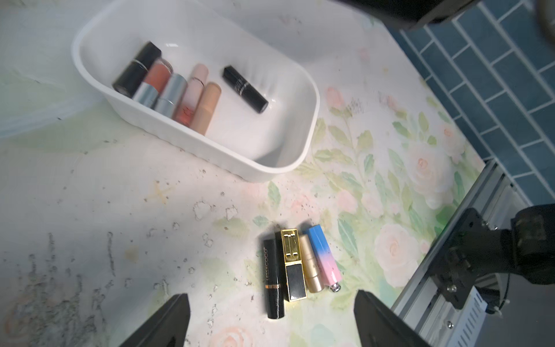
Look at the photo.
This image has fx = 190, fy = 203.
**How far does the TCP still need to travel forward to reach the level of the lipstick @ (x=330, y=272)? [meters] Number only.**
0.105

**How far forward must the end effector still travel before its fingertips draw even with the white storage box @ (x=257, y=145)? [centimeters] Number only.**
20.5

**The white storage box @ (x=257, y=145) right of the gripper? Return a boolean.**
False

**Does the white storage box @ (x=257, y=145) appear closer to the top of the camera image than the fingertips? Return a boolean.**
True

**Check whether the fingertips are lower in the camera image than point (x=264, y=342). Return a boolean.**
False

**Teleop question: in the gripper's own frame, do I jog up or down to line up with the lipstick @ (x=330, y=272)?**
down

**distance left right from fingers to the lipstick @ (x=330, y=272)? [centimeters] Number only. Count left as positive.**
-7.3

